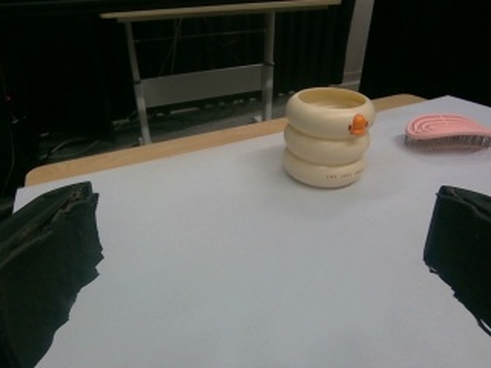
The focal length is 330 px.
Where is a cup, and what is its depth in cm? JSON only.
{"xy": [329, 137], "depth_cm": 36.5}
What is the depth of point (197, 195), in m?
0.398
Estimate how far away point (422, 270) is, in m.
0.293
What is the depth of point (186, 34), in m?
1.898
